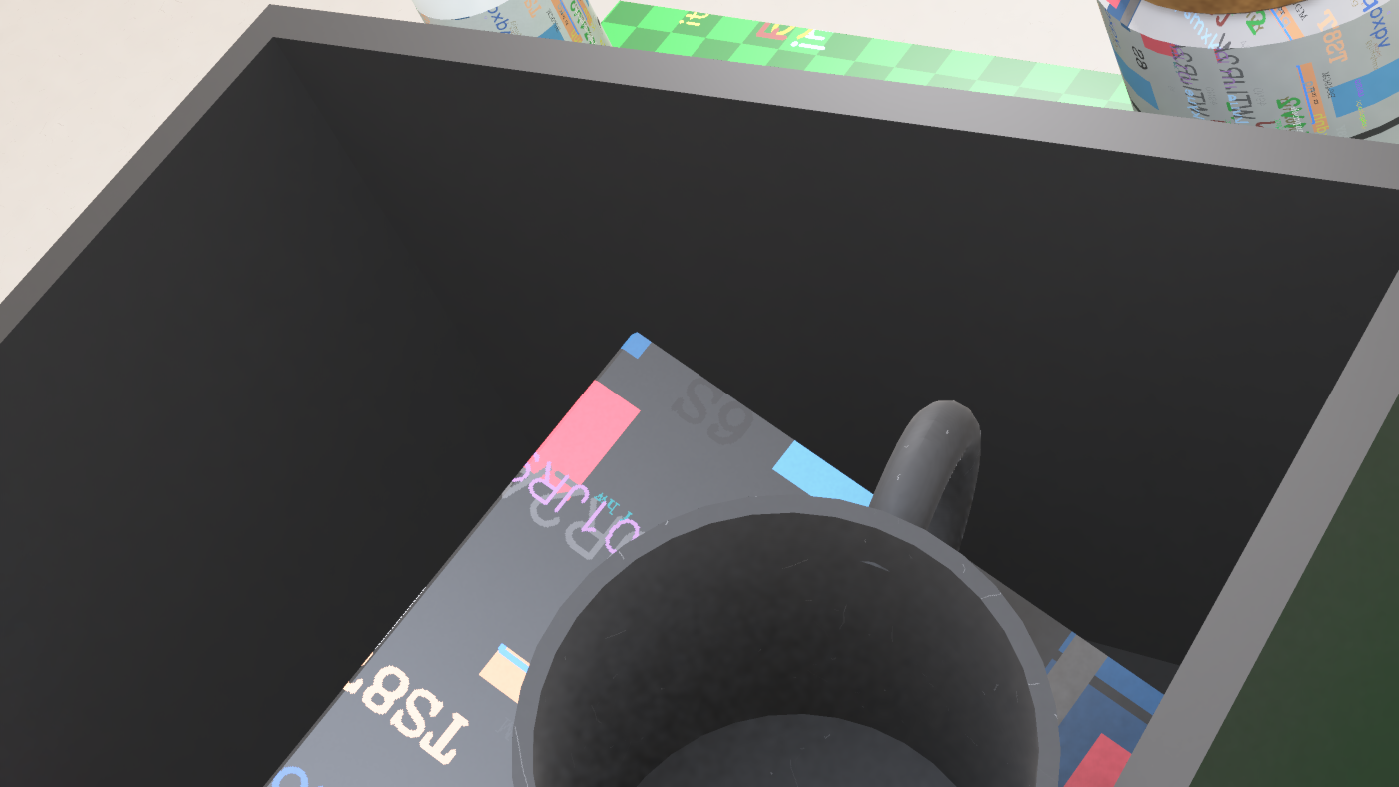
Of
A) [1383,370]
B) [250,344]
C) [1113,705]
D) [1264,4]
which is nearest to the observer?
[1383,370]

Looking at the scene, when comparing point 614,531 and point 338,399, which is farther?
point 338,399

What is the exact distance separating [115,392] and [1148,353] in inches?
9.01

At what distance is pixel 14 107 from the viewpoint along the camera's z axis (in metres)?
2.46

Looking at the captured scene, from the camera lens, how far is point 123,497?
0.56 meters

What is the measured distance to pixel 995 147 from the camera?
458mm

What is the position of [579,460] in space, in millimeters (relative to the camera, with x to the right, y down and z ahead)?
(-22, 13, 464)

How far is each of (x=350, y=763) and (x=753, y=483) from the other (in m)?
0.09

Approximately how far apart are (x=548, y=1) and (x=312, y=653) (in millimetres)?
208

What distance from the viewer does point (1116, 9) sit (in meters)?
0.57

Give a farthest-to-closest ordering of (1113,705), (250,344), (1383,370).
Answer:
(250,344)
(1113,705)
(1383,370)

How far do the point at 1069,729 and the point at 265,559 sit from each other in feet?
0.76

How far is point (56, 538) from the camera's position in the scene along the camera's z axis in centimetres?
55.0

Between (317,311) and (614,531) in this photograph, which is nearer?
(614,531)

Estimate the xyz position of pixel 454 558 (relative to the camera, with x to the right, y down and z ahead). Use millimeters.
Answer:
(-45, 30, 458)

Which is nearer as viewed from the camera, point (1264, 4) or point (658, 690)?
point (658, 690)

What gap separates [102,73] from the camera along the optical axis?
2.45 m

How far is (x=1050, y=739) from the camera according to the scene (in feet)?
1.15

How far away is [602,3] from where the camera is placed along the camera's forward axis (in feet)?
7.23

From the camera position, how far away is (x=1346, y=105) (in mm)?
557

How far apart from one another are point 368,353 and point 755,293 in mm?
118

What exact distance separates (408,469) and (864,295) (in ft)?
0.53

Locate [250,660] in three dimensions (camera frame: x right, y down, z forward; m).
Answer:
(-0.108, 0.064, 0.602)
